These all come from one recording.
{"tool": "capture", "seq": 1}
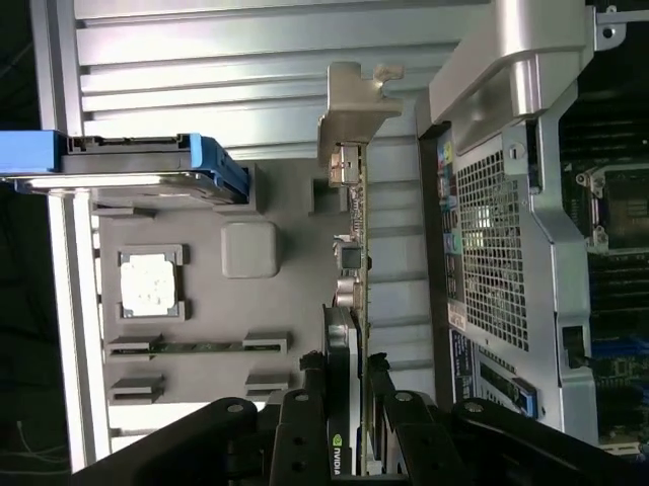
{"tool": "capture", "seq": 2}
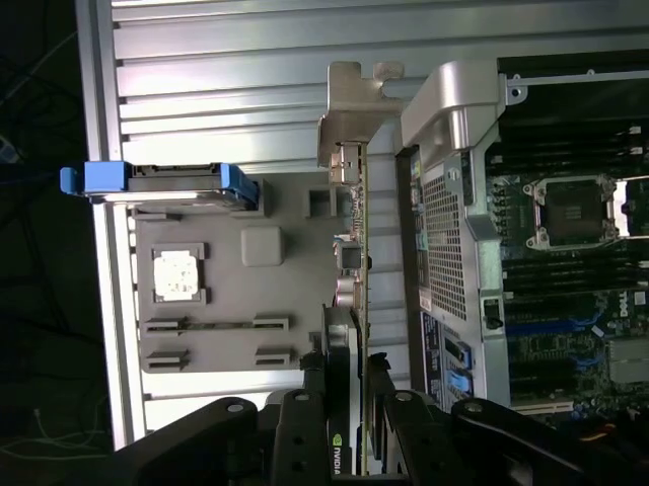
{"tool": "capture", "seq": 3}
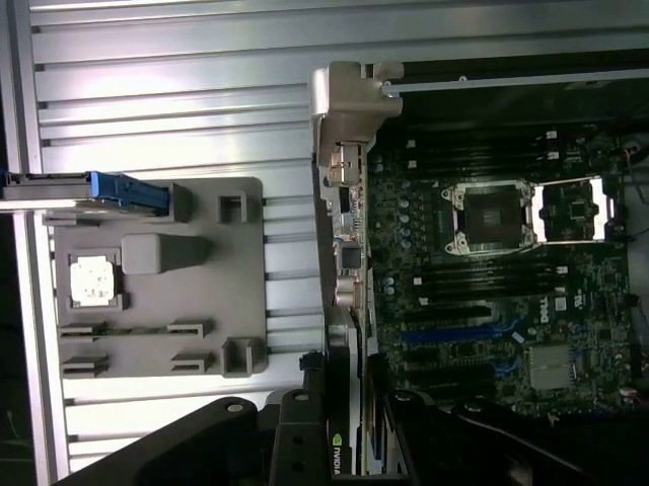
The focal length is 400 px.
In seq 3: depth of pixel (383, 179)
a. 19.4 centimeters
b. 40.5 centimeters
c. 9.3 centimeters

b. 40.5 centimeters

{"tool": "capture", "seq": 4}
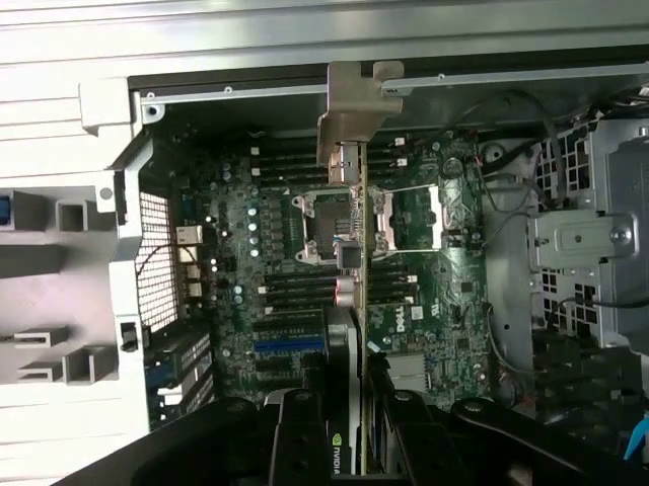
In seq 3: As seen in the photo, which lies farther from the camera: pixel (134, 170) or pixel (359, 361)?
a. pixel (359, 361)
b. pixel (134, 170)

b. pixel (134, 170)

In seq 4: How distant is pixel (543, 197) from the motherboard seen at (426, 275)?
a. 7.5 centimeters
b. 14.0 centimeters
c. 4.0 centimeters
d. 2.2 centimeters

b. 14.0 centimeters

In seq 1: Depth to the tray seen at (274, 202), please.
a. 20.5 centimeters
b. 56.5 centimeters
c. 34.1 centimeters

c. 34.1 centimeters

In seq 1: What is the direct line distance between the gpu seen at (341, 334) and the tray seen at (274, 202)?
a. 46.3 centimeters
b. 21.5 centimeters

b. 21.5 centimeters

